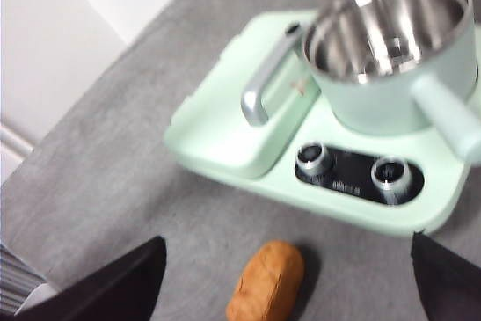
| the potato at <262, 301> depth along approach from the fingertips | 0.180 m |
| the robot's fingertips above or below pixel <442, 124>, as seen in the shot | below |
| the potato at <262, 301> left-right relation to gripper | left |
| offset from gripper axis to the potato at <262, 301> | left: 0.024 m, then down: 0.181 m |
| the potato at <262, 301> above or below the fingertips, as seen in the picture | below |
